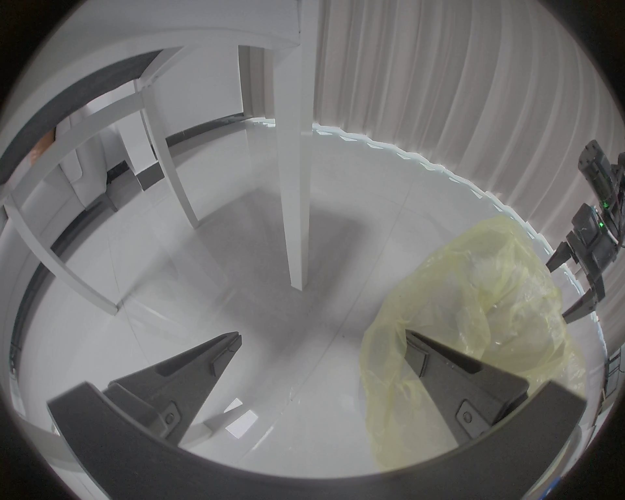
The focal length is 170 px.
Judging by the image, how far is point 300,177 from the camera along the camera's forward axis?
15.3 centimetres

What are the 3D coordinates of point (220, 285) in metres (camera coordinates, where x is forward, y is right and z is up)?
(0.338, -0.203, -0.076)

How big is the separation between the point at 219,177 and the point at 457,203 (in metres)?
1.100

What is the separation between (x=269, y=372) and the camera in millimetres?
242

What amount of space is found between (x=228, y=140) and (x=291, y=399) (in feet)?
4.706

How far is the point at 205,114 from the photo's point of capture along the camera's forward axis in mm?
1110

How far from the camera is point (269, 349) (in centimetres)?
26.7

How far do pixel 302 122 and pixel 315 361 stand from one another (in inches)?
12.93

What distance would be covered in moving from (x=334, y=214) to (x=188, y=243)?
1.431 ft

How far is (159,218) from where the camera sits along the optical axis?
46.7 cm

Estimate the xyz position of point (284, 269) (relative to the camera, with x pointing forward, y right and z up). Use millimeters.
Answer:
(375, -65, -41)

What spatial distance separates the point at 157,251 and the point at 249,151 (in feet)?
2.411

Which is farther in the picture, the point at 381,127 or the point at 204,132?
the point at 204,132

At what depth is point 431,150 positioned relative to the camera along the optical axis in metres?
0.844

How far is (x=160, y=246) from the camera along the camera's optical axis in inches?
15.48

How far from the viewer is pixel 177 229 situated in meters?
0.437

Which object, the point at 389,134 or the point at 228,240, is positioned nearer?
the point at 228,240

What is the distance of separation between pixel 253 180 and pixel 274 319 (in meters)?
0.540

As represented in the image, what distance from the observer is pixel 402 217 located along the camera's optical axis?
1.720 feet

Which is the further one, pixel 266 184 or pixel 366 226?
pixel 266 184

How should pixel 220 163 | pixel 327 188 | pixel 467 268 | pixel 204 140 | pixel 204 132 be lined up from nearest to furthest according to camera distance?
pixel 467 268 < pixel 327 188 < pixel 220 163 < pixel 204 140 < pixel 204 132

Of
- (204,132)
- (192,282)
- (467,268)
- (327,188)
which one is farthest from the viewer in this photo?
(204,132)

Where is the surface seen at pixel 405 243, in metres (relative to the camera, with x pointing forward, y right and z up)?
(0.446, 0.264, 0.020)
